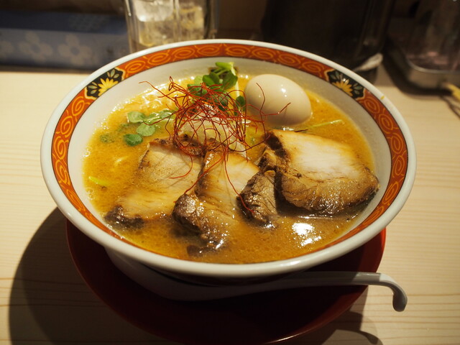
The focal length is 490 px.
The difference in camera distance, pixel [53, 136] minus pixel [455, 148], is -136 millimeters.
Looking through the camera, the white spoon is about 245 millimeters away.
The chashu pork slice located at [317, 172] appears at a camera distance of 282 millimeters.
